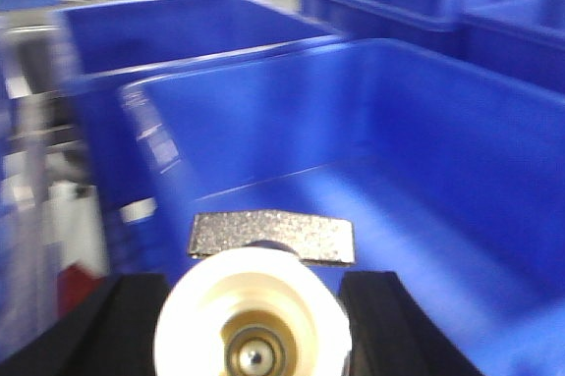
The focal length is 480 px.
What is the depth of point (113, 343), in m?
0.087
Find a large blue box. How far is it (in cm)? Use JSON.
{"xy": [414, 177], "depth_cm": 58.9}
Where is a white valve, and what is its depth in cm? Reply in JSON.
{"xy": [253, 344], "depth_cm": 10.0}
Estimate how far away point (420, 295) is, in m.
0.450
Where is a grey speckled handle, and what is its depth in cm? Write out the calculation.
Location: (271, 236)
Endpoints: (191, 232), (353, 240)
Size in the image = √((353 − 191)² + (240 − 232)²) = 162 px
Real size ≈ 3.8 cm
Distance from the camera = focal length × real size / size in the image = 480 × 3.8 / 162 = 11.3 cm
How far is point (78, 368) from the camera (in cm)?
8.0
